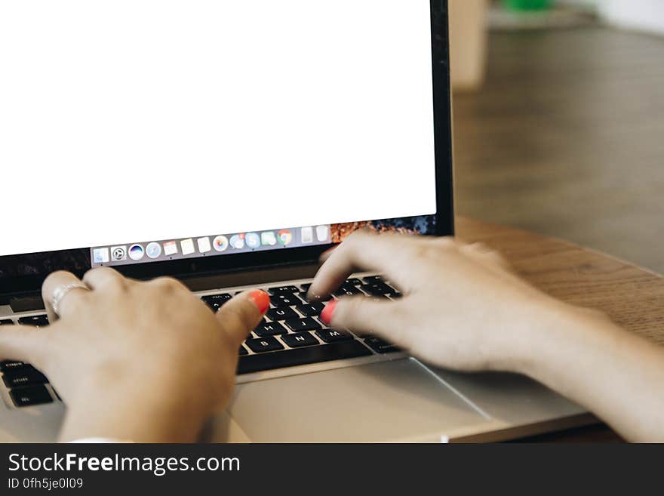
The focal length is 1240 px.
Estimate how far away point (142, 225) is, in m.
0.685
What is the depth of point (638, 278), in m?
0.777
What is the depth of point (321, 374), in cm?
61.5
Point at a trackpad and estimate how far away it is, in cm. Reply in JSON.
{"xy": [349, 406], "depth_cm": 58.5}
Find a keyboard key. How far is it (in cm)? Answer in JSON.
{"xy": [302, 355], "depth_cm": 62.5}
